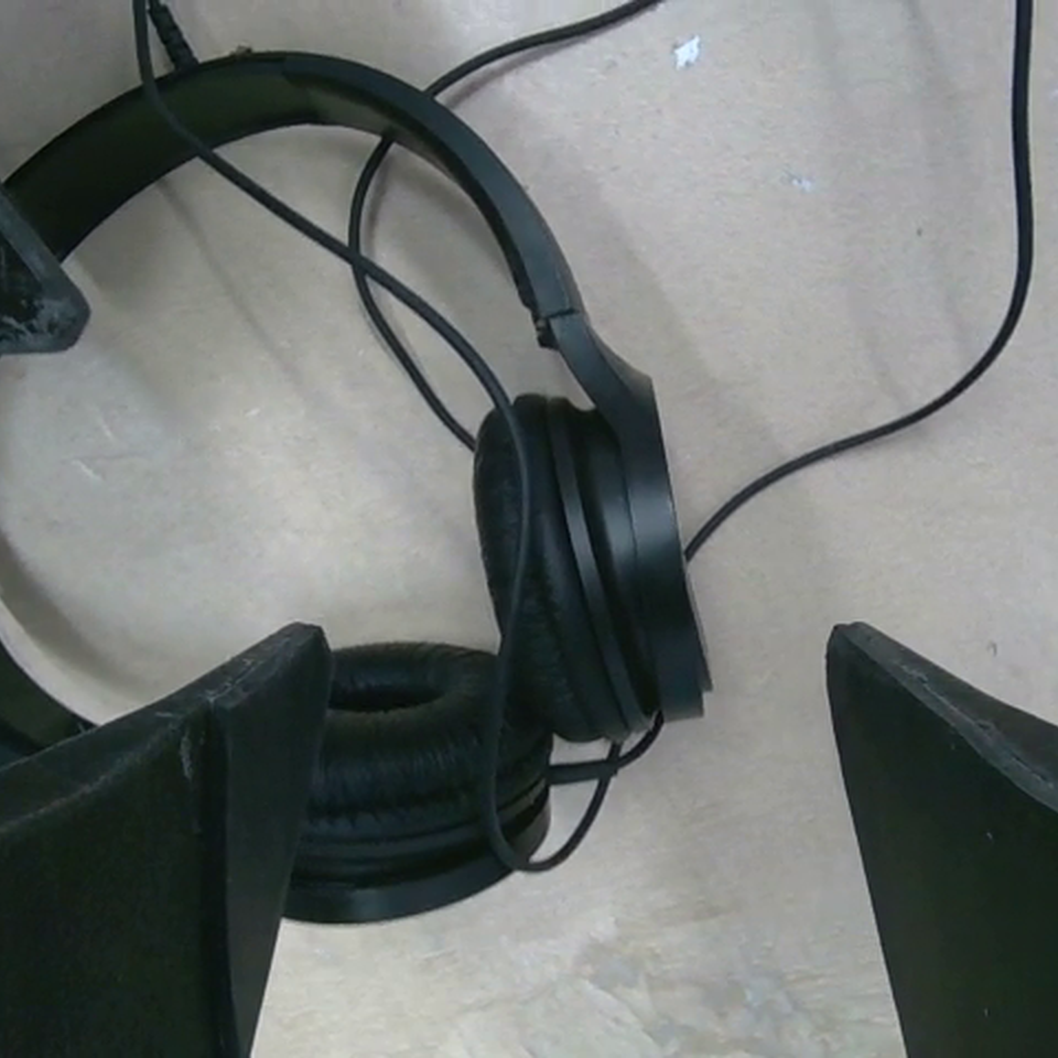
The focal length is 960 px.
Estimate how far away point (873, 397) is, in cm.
21.9
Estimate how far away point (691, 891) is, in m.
0.239
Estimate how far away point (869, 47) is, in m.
0.207
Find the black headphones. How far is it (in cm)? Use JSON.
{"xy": [395, 858], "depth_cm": 16.9}
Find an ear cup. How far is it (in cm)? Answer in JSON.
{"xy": [552, 633], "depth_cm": 16.3}
